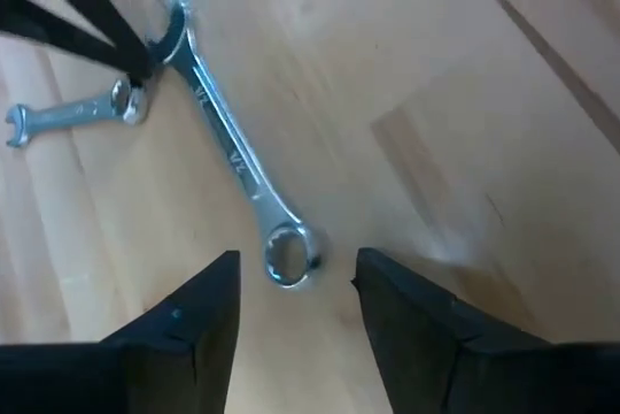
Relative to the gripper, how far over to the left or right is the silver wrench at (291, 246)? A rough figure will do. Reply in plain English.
Something like 7 mm to the left.

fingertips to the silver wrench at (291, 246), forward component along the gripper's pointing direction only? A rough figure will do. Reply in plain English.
12 mm or so.

